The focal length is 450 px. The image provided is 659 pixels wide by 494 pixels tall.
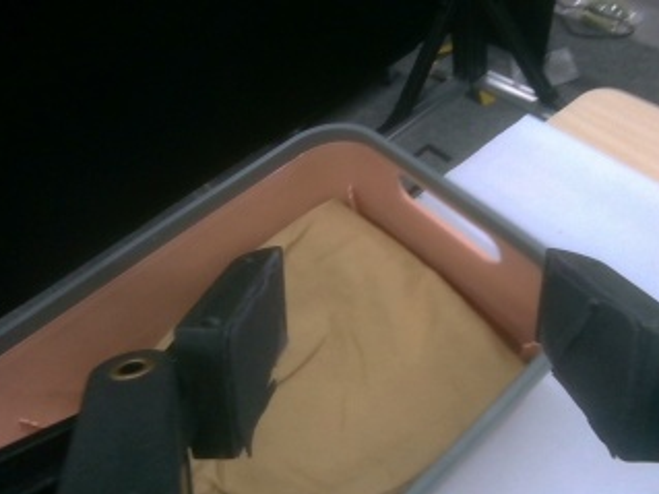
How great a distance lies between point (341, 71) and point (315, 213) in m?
1.111

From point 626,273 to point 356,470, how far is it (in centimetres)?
20.3

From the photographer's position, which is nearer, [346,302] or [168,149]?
[346,302]

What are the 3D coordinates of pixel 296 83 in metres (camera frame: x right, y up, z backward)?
(-0.087, 0.446, -1.241)

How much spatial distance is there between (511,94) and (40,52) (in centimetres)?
119.1

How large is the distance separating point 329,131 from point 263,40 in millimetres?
941

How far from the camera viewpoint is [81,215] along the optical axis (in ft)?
3.599

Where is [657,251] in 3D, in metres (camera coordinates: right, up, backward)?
(0.211, -0.003, -0.269)

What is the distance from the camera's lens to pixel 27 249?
107.0 centimetres

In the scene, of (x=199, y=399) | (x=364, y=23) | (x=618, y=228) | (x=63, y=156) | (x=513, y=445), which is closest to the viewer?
(x=199, y=399)

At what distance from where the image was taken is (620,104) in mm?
379

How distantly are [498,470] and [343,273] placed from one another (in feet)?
0.457

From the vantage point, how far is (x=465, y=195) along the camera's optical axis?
8.76 inches

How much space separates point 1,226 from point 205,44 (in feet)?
1.921

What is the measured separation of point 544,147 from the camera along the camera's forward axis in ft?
1.122

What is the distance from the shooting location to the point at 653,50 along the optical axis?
4.371 feet

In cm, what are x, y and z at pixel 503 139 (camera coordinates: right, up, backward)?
(14.3, 8.9, -35.8)

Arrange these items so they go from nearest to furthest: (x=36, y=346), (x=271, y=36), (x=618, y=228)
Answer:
(x=36, y=346) → (x=618, y=228) → (x=271, y=36)

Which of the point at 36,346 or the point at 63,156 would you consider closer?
the point at 36,346

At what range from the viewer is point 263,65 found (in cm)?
114.5

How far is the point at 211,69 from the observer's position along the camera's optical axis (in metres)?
1.071

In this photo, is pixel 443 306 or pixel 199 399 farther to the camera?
pixel 443 306

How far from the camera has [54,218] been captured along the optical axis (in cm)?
106.5
